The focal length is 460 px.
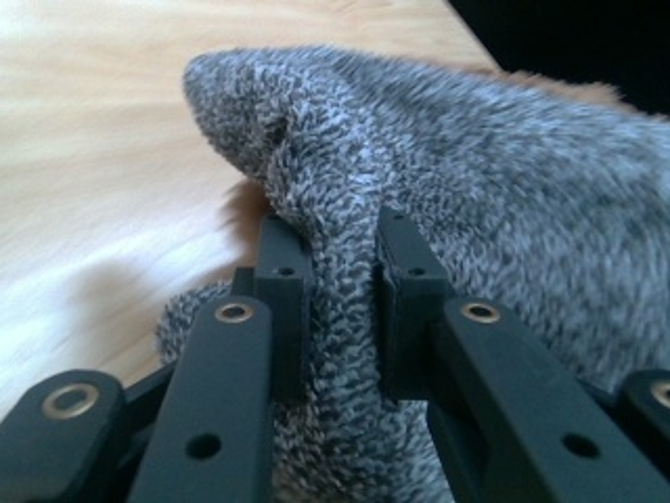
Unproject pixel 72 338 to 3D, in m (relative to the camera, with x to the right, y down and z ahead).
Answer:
(-0.088, 0.029, 0.145)

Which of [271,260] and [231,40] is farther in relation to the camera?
[231,40]

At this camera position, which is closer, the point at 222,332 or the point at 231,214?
the point at 222,332

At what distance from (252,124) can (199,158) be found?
0.12 meters

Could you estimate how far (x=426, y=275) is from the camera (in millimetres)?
83

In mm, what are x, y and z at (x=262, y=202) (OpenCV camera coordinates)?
(-37, -25, 227)

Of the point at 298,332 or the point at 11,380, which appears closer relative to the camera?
the point at 298,332

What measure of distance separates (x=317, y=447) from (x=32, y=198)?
141 mm

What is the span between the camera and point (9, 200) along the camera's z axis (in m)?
0.15

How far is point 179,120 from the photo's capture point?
8.64 inches

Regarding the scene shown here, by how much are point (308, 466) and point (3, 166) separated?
0.15m

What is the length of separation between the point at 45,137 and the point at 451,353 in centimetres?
17.8

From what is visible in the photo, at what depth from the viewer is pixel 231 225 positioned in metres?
0.21

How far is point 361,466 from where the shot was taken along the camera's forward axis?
0.290 feet

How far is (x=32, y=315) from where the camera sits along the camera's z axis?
0.463 ft

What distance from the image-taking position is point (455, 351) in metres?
0.07

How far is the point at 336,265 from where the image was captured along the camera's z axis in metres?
0.09

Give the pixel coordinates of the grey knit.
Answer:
(507, 189)
